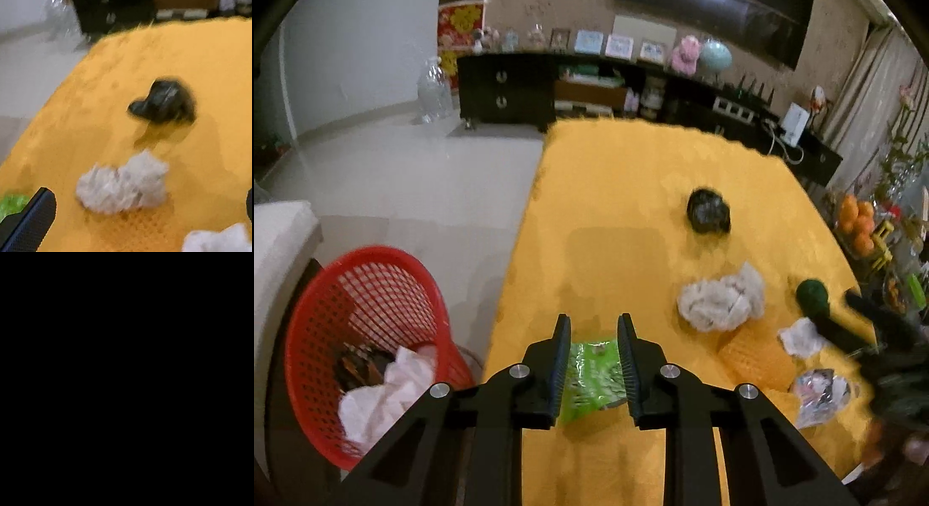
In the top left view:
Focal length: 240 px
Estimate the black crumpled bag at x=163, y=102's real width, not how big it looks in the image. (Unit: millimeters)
That'd be about 75 mm.
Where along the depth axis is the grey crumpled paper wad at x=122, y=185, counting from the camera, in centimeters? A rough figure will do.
19 cm.
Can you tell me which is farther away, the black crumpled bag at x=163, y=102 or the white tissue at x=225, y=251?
The black crumpled bag is farther.
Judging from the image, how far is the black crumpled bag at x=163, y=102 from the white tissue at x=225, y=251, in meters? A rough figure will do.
The distance is about 0.17 m.
